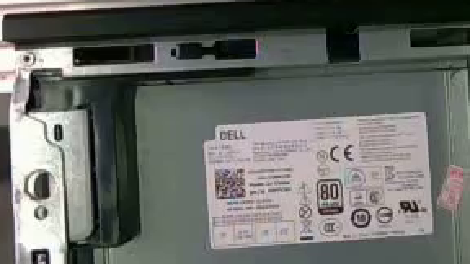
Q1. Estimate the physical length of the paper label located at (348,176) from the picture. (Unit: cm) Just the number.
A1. 8

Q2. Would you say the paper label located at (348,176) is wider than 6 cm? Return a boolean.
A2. false

